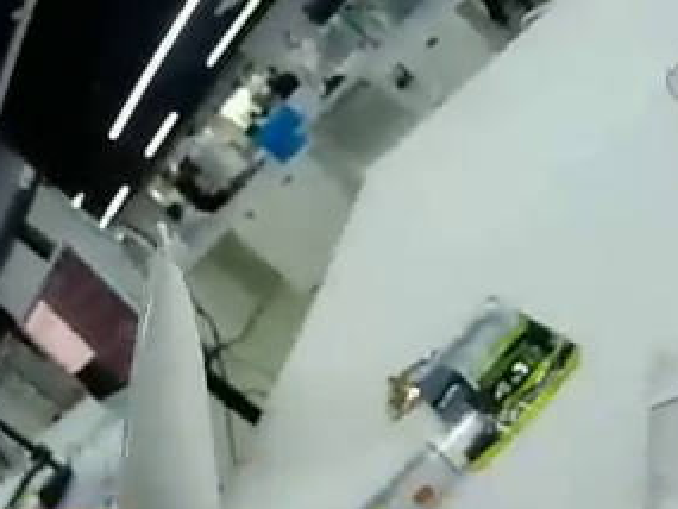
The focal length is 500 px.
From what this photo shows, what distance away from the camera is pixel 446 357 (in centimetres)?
47.7

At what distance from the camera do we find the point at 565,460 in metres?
0.291

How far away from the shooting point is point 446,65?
89.44 inches

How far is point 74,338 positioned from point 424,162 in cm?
71.7

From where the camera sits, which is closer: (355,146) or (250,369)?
(355,146)

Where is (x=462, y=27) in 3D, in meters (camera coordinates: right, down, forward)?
(0.646, -1.039, 2.158)

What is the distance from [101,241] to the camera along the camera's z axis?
4.370 metres

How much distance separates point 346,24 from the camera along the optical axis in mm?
5353

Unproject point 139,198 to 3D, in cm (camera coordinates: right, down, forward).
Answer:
(-226.1, -67.4, 545.2)

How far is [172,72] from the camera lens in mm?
5341

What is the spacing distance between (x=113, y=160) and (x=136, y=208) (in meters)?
0.631

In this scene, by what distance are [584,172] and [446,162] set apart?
1.259ft

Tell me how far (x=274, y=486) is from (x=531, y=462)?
32.5 centimetres

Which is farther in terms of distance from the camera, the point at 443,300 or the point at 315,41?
the point at 315,41

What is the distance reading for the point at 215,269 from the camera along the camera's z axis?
3.727 metres

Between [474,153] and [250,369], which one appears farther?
[250,369]

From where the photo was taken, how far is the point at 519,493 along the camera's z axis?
29.9cm

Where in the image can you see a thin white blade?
(167,448)
